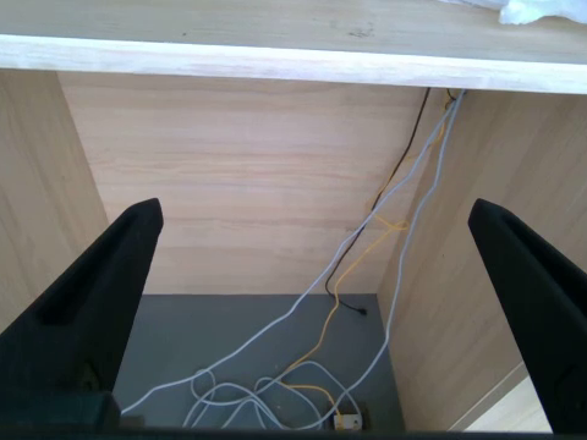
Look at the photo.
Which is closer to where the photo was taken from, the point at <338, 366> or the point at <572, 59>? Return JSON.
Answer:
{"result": "point at <572, 59>"}
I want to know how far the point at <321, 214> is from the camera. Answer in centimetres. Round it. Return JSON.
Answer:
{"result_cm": 100}
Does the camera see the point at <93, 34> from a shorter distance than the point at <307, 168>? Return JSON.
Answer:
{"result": true}
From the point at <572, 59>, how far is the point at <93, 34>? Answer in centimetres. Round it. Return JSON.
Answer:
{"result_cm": 30}
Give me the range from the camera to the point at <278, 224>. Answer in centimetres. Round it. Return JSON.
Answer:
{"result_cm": 102}
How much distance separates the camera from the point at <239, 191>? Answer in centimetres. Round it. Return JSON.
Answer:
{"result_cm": 94}
